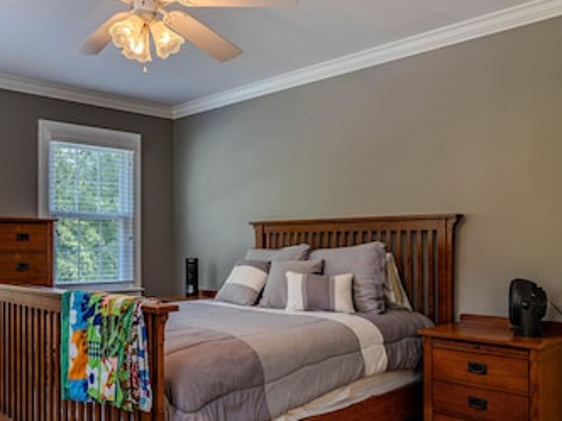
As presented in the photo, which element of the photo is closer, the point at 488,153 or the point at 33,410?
the point at 33,410

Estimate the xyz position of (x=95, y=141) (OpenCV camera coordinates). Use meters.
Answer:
(-1.65, -0.61, 4.93)

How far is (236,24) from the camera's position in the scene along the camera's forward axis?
3402mm

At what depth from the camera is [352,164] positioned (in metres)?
4.12

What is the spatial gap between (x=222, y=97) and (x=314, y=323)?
2762mm

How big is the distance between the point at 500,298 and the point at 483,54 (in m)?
1.44

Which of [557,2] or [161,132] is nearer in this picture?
[557,2]

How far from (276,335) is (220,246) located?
256 cm

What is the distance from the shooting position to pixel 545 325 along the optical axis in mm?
3110

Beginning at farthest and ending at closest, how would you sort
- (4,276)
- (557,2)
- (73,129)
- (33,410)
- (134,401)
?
(73,129)
(4,276)
(557,2)
(33,410)
(134,401)

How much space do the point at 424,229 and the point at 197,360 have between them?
2024mm

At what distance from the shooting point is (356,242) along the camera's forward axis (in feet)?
13.2

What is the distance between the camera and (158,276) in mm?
5413

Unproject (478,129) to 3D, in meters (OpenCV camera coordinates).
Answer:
(1.16, -0.48, 3.52)

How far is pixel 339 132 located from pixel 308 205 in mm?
591

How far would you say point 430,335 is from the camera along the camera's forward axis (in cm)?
307

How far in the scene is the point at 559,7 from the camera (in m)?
3.22

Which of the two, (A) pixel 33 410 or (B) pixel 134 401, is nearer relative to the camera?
(B) pixel 134 401

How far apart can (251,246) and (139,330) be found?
2.87m

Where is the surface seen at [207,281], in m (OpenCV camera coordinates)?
(-0.69, 0.67, 5.18)

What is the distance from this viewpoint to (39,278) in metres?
3.98

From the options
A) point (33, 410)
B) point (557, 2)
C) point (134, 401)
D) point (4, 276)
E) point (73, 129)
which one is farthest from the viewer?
point (73, 129)

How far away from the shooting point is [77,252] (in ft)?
15.6
